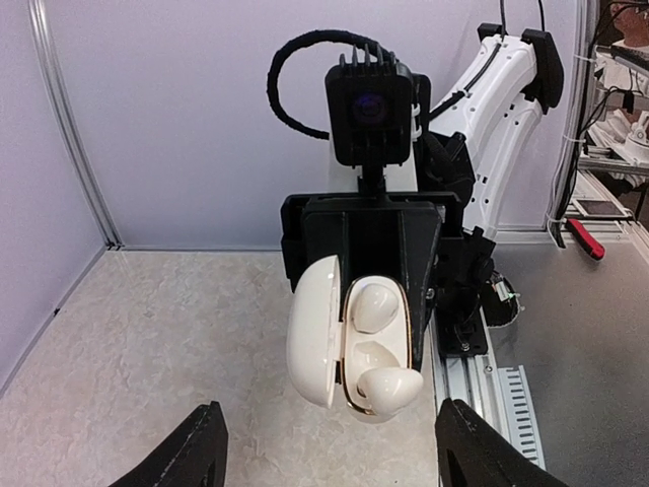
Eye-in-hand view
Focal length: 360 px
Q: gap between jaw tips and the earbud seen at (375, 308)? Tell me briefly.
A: Something like 0.041 meters.
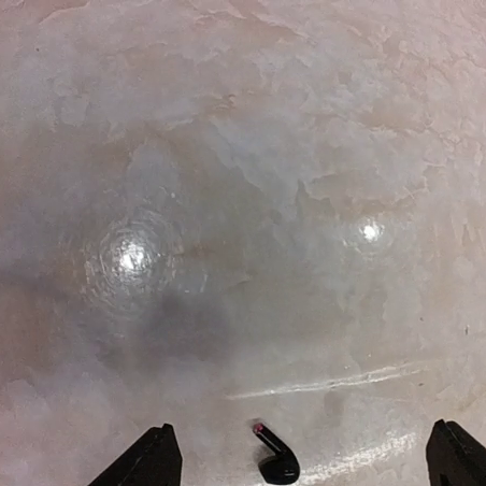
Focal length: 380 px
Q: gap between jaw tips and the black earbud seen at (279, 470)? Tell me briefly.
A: Something like 0.076 meters.
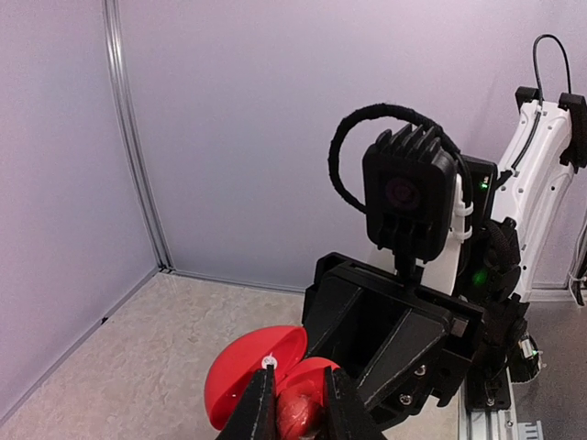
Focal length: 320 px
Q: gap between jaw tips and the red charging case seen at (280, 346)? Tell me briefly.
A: Something like 0.013 meters.
